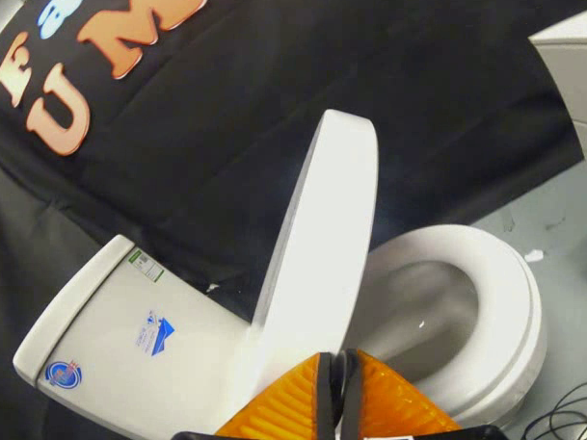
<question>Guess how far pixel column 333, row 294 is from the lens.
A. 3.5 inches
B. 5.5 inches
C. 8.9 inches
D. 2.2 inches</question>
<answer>B</answer>
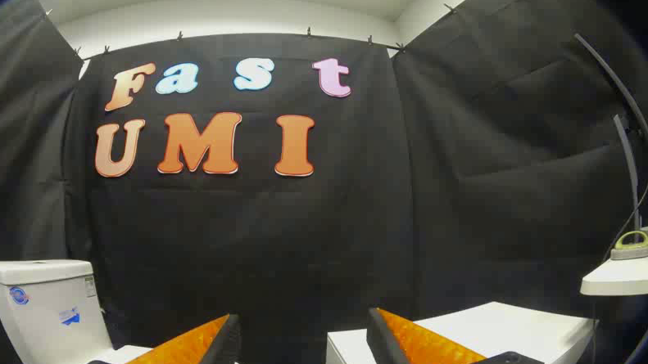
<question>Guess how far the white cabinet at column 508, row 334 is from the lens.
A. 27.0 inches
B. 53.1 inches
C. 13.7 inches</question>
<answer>C</answer>
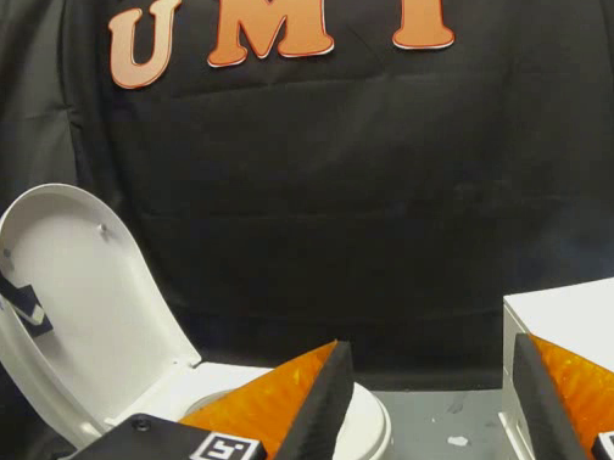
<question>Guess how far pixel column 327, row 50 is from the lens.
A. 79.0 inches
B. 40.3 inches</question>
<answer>B</answer>
